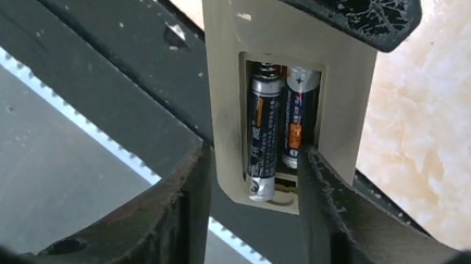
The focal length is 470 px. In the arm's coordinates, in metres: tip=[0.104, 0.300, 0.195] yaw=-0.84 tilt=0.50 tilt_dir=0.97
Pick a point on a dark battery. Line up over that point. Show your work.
Dark battery: at (302, 79)
Where the gripper would land: (254, 150)
Offset right in the picture ≈ 0.015 m
Offset up in the picture ≈ 0.028 m
Picture right, in the arm's axes = (cos(yaw), sin(yaw)) = (cos(-0.84), sin(-0.84)) = (0.667, -0.745)
Picture up, in the arm's axes = (-sin(yaw), cos(yaw)) = (0.745, 0.667)
Move = offset right * picture right + offset up * picture up = 0.015 * (0.667, -0.745) + 0.028 * (0.745, 0.667) = (0.031, 0.008) m
Goal = tip + move = (0.104, 0.300) + (0.031, 0.008) = (0.135, 0.308) m
Length of the move = sqrt(0.031^2 + 0.008^2) = 0.032 m
Lined up already (within 0.02 m)? 0.032 >= 0.02, so no
